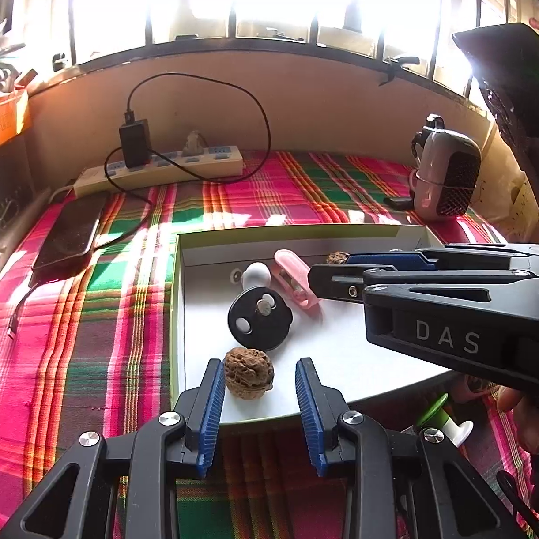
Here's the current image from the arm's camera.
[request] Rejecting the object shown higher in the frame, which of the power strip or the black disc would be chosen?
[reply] The black disc
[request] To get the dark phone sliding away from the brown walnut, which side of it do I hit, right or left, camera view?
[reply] Right
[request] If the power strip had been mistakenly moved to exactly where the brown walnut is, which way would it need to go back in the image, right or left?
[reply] Left
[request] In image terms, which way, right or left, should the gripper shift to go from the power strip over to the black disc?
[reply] Right
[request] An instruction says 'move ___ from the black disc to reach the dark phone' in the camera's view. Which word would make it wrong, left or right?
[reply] Right
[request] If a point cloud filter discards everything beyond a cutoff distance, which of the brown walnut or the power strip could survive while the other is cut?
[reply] The brown walnut
